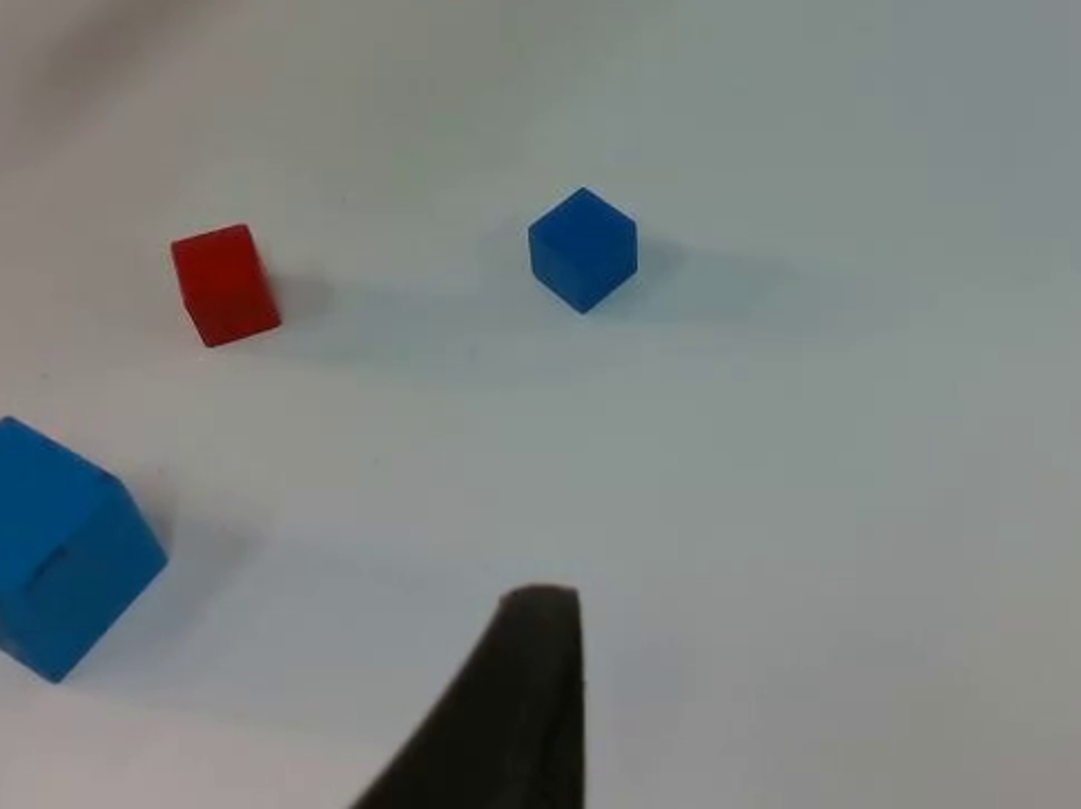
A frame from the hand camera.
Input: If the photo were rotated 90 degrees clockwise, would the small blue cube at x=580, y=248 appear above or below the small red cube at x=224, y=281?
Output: below
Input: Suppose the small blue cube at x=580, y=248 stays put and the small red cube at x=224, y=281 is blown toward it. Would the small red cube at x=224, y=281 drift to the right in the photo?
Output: yes
